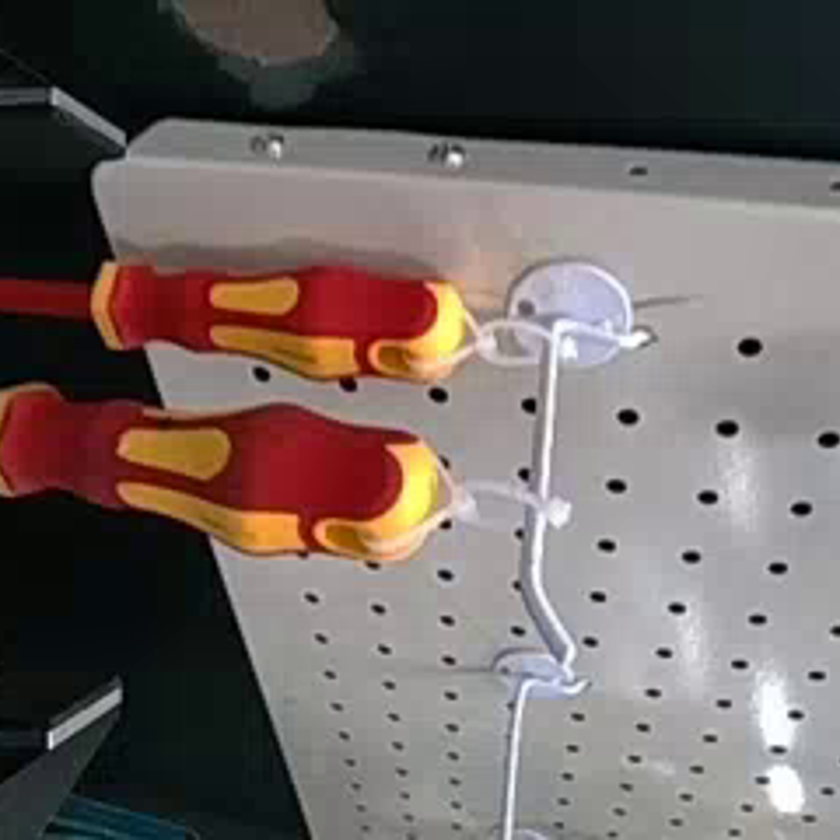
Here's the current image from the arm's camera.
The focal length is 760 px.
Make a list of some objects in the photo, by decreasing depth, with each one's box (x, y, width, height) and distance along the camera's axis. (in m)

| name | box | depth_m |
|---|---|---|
| white pegboard hook | [494, 262, 157, 578] | 0.206 |
| white zip tie | [413, 312, 238, 62] | 0.199 |

